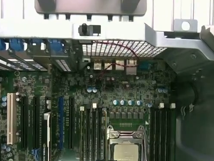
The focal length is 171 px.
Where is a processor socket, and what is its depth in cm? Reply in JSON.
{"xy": [127, 154], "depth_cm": 29.7}
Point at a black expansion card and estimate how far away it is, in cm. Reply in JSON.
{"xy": [45, 147], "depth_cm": 23.1}
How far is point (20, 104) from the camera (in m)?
0.296
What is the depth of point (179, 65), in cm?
23.3
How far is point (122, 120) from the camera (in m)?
0.304
